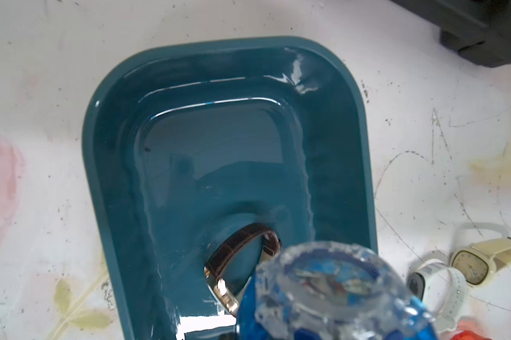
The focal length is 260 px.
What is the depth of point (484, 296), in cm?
29.4
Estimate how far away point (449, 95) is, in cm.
25.0
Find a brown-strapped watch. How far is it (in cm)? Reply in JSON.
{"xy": [253, 231], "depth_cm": 20.8}
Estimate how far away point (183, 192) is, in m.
0.203
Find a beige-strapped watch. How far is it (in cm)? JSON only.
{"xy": [487, 257], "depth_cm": 24.6}
